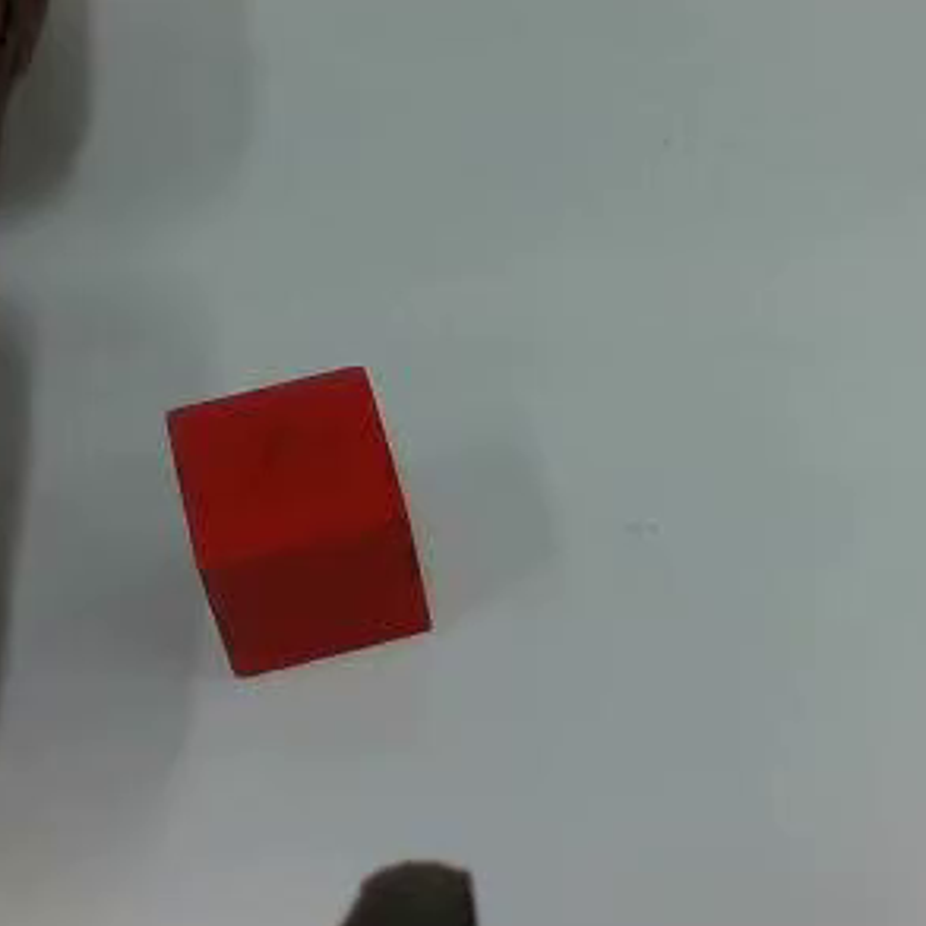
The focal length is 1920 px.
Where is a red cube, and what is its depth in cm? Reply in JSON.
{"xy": [286, 466], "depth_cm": 44.5}
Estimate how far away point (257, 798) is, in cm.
44.4
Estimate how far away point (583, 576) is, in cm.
47.9
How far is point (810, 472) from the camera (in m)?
0.496
